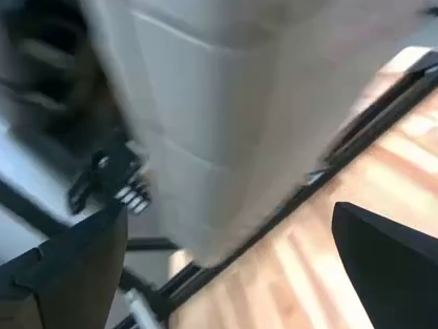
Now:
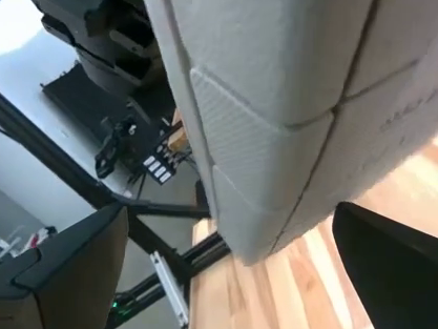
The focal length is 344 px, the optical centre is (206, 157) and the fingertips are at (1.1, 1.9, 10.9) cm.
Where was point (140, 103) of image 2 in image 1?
[64, 142]
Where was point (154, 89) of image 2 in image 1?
[83, 116]
